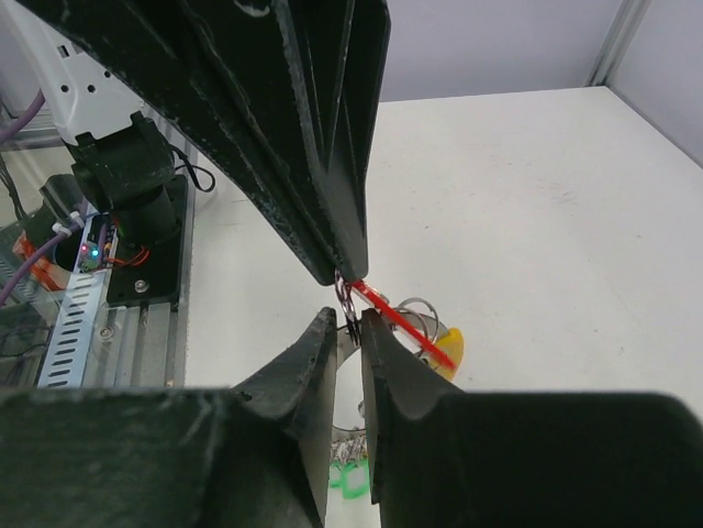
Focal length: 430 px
Q1. Would you say the spot at <148, 83> is behind the spot at <13, 197>, depth-wise, from the camera's view?
A1. No.

Q2. The spot at <158, 212> is how far from the camera? (in inches)
A2. 17.6 in.

Q3. Say whether the spot at <531, 135> is located less than 10 in from the camera that shot this.
A3. No.

Q4. Are the camera and the spot at <406, 174> separated by more than 10 in?
A4. Yes.

Q5. What distance is the spot at <265, 155> from the camera at? (in inches)
A5. 3.8 in.

Q6. Work out how far the spot at <603, 240> is from the spot at <531, 135>. (in inches)
A6. 8.6 in.

Q7. 40 in — is the spot at <603, 240> closer than that to the camera?
A7. Yes.

Q8. How far apart, point to point, are the spot at <158, 212> and the spot at <148, 83>? (in inches)
A8. 15.7 in.

